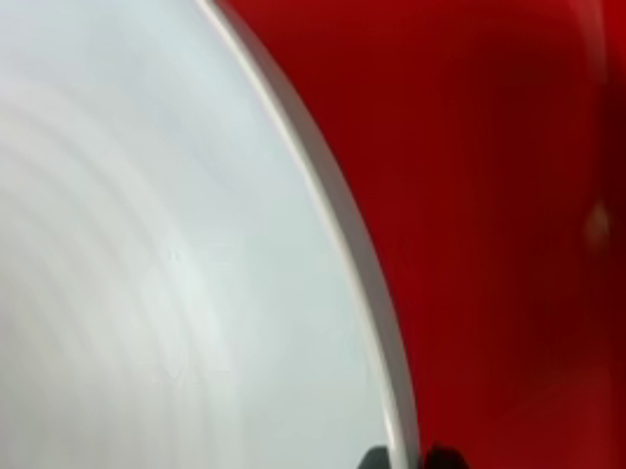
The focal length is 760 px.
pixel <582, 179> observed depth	6.3 inches
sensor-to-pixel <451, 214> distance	6.6 inches
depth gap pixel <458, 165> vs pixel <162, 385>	1.8 inches
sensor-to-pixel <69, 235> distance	4.9 inches
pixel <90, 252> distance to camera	4.9 inches
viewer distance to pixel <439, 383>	6.7 inches
